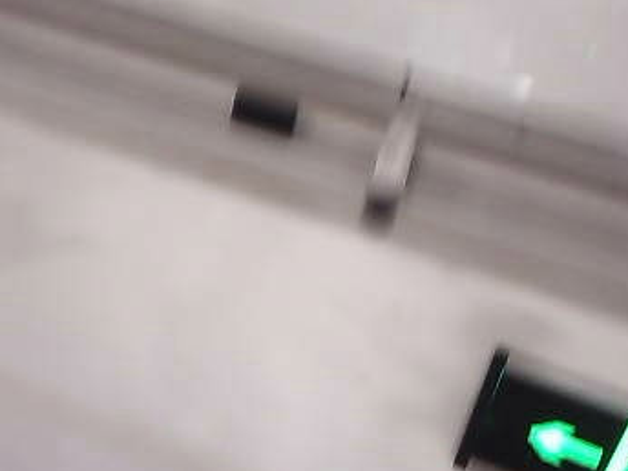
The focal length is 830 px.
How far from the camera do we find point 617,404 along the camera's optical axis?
86.5cm

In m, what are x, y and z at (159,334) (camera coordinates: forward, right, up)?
(1.033, -0.190, -0.122)

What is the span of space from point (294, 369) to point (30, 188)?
0.382 meters

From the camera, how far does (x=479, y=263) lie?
84.8cm

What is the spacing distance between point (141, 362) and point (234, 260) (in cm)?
21.8

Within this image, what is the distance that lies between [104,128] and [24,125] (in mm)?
106

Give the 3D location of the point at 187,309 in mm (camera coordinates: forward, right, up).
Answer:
(1001, -152, -88)

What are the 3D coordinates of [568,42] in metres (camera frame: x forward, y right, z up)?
(0.406, 0.126, 0.095)

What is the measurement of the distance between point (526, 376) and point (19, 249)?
0.630 m

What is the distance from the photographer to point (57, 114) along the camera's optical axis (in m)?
0.937

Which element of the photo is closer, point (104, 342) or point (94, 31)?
point (94, 31)

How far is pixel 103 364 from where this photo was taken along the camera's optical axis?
108.8 centimetres

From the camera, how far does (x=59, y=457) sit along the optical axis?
1201mm

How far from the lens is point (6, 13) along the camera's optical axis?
0.493m

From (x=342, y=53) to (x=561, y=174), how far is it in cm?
13.4

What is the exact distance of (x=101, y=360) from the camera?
1.086 m

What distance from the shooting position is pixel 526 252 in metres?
0.826

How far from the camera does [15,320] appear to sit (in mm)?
1106

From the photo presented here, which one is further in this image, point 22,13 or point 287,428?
point 287,428

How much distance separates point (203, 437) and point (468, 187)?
2.476ft
